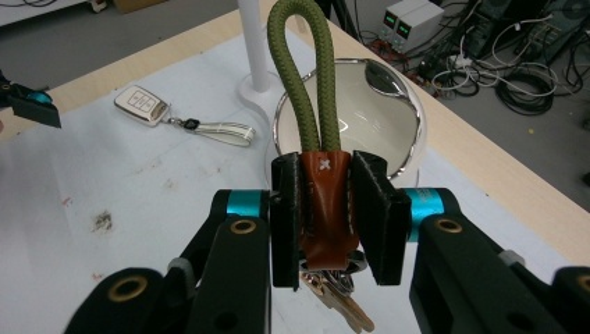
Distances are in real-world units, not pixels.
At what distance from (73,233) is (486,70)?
1.522 m

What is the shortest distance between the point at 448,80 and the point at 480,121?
0.225m

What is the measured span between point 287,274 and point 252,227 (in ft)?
0.067

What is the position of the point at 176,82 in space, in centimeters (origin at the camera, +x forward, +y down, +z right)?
(41.1, -11.4, -16.2)

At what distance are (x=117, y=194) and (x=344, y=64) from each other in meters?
0.271

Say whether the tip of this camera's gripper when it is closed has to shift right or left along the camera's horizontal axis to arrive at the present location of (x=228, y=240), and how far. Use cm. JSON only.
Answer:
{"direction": "left", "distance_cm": 2.3}

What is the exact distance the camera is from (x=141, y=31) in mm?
1474

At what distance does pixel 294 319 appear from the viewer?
10.22 inches

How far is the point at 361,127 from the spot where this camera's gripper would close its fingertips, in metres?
0.207

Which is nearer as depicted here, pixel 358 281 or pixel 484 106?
pixel 358 281

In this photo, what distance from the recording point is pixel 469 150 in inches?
14.43

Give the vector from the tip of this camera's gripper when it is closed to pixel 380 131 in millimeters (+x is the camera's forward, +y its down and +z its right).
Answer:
(176, -40, 73)

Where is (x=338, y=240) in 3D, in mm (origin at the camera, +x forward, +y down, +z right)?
(91, 22, 13)

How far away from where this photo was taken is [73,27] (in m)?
1.496

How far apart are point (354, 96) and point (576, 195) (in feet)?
3.794

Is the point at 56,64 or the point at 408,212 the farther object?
the point at 56,64

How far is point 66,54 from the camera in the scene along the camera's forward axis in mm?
1391

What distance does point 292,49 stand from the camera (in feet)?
1.453

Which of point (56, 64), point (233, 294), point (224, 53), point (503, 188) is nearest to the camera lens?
point (233, 294)

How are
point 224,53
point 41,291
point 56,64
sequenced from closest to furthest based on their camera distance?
point 41,291 < point 224,53 < point 56,64

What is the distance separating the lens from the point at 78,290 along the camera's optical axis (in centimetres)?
27.5

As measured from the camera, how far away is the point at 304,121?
0.098 metres

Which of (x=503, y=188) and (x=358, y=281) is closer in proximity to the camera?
(x=358, y=281)

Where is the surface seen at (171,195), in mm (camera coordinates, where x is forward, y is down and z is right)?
(323, 31, -131)

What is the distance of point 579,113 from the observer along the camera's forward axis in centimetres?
118.5

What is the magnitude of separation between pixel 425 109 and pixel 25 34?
1.919 meters

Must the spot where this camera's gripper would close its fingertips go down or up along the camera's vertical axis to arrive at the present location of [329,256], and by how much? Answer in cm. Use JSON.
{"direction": "down", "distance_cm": 2.1}
